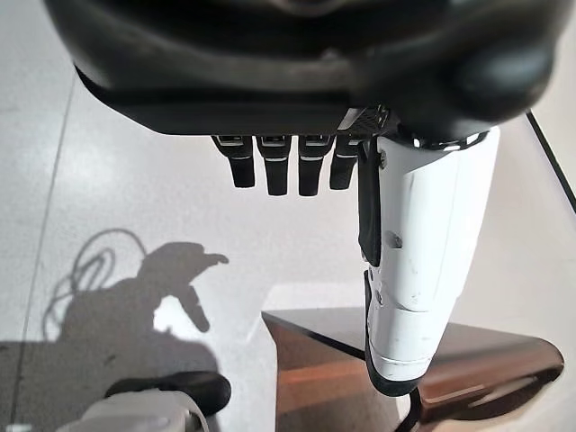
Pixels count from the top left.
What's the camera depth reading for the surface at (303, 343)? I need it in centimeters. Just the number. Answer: 56.5
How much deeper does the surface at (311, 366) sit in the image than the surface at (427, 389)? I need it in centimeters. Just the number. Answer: 32.1
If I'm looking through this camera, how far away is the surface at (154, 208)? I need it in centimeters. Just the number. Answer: 53.7
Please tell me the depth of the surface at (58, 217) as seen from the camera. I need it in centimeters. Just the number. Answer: 46.7
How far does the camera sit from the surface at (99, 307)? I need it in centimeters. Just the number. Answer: 45.0
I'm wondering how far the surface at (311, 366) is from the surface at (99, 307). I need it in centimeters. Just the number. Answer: 38.1
